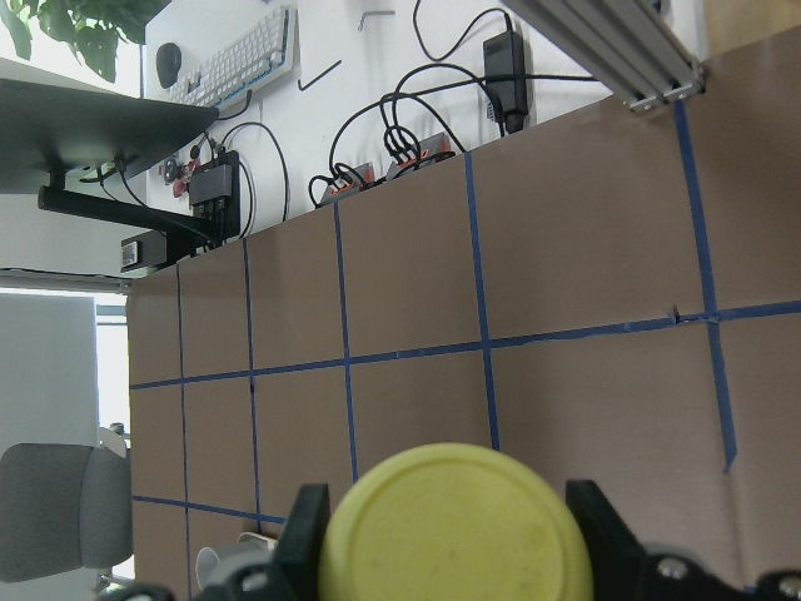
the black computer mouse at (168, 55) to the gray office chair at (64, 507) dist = 141.4cm
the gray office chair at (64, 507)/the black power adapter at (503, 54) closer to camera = the black power adapter
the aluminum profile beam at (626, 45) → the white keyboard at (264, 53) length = 81.1cm
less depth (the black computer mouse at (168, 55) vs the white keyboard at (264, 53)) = the white keyboard
